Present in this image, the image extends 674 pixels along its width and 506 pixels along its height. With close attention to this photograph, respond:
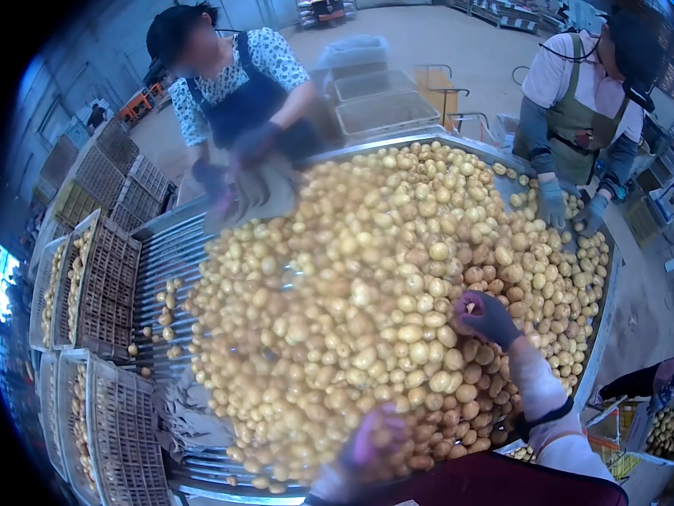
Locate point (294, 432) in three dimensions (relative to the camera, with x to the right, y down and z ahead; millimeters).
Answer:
(-109, 391, 465)

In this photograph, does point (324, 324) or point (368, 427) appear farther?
point (324, 324)

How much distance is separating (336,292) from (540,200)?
0.646m

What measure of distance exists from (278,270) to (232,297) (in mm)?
167

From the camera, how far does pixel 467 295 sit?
1.415ft

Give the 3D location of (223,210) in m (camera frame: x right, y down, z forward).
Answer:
(-0.350, -0.129, 0.731)

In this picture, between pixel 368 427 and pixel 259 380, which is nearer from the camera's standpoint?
pixel 368 427

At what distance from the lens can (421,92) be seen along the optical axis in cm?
121.5

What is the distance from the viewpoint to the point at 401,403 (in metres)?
0.442

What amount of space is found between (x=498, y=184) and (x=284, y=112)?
2.263 ft

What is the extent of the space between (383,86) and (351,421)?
5.623ft

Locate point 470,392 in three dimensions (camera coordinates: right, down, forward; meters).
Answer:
(0.264, 0.290, 0.422)

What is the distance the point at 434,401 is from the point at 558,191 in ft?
2.198

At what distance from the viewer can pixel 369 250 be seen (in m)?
0.621

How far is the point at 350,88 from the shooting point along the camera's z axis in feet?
4.777

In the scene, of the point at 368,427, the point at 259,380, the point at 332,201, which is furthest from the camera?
the point at 332,201

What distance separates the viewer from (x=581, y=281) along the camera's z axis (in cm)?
46.6

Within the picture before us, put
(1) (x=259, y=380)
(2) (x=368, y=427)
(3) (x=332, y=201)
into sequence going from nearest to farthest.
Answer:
(2) (x=368, y=427)
(1) (x=259, y=380)
(3) (x=332, y=201)

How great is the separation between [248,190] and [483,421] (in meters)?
0.822

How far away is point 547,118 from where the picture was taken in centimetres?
49.6

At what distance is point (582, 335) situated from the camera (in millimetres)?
405

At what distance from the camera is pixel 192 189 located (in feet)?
5.919
